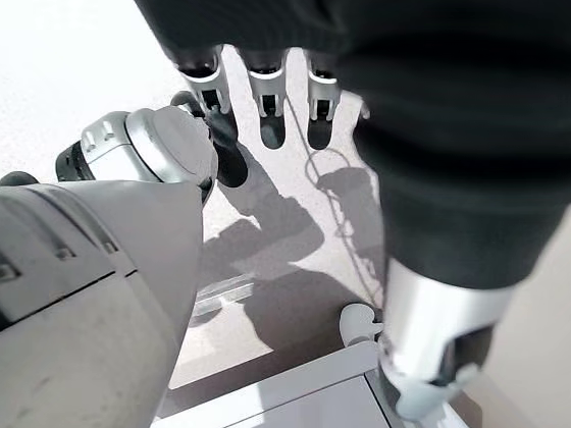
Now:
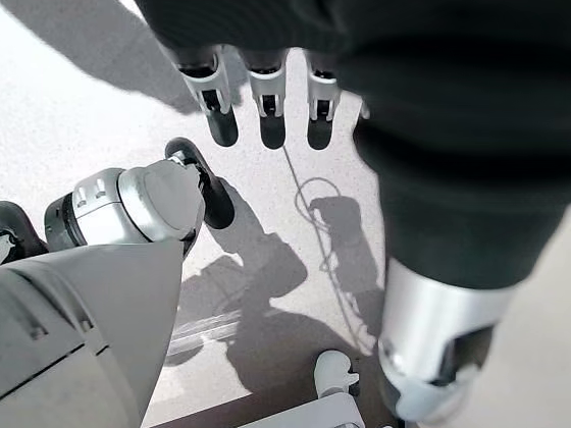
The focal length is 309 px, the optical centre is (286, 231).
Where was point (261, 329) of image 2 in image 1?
[283, 287]
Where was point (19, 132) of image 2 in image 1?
[20, 98]
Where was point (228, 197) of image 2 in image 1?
[240, 154]
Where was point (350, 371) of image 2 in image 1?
[374, 321]
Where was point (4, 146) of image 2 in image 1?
[7, 114]
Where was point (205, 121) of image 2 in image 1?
hidden
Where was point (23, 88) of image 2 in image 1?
[18, 48]
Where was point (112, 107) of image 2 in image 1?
[111, 62]
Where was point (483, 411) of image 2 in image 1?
[514, 349]
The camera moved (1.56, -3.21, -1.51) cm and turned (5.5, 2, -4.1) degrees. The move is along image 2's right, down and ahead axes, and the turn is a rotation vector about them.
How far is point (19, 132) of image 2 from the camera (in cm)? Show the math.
Same point in image 1: (20, 98)
Lens distortion: too large to triangulate
Depth by eye ≈ 56.3 cm
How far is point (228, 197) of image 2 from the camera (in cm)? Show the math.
Same point in image 1: (240, 154)
Lens distortion: small
Corrected for the turn = (240, 154) rotated by (-5.5, -2, 4.1) degrees = (234, 181)
Parallax in y = 181 - 197 = -16 px
Pixels from centre = 181 - 231 = -50 px
Depth = (focal length · move down - pixels from centre · move ahead) / parallax = (309 · (-3.21) - (-50) · (-1.51)) / (-16) = (-991.89 - 75.5) / (-16) = -1067.39 / (-16) = 66.7 cm
